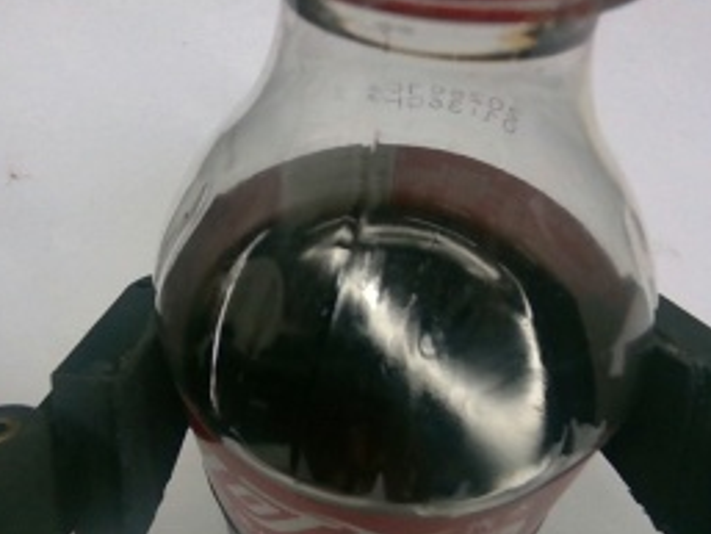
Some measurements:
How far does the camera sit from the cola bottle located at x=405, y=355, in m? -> roughly 0.068 m
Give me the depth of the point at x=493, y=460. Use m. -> roughly 0.069 m
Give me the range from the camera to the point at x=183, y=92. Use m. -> roughly 0.301 m
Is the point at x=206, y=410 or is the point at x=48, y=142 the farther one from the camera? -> the point at x=48, y=142
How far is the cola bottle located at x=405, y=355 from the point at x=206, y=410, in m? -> roughly 0.026 m
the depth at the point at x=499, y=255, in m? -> roughly 0.073 m
